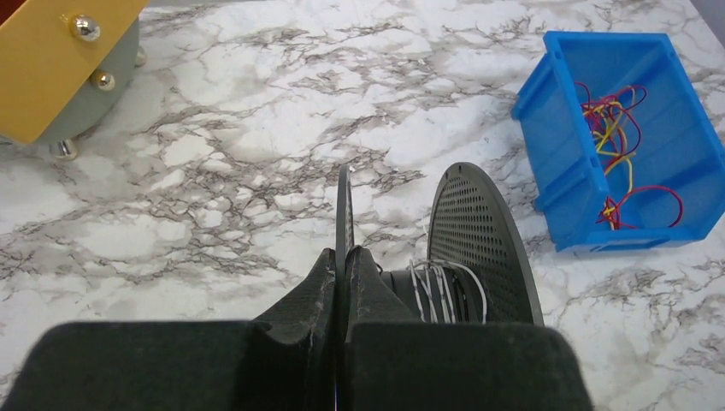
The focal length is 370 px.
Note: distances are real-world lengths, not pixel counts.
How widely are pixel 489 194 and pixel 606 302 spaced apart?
1.194 feet

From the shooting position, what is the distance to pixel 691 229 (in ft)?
1.313

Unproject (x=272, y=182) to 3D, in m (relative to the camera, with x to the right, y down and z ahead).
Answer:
(-0.112, -0.032, 0.442)

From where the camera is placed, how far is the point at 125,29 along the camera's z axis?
38.3cm

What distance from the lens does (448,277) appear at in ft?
0.579

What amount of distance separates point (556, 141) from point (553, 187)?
53mm

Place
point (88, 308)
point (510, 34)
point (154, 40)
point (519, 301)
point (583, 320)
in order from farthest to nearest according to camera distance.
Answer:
point (510, 34), point (154, 40), point (583, 320), point (88, 308), point (519, 301)

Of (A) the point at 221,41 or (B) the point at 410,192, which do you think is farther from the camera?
(A) the point at 221,41

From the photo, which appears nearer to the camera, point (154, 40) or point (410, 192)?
point (410, 192)

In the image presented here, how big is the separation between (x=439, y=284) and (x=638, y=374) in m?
0.366

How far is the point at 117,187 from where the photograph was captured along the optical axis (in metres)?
0.423

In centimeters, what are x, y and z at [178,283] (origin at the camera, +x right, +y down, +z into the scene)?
(-19.8, 7.8, 38.9)

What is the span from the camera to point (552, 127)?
0.424 metres

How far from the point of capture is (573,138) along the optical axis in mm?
387

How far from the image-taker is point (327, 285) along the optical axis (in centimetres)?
10.1

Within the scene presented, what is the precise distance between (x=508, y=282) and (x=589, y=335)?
348mm

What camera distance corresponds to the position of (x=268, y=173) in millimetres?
446

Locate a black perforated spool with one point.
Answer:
(479,239)
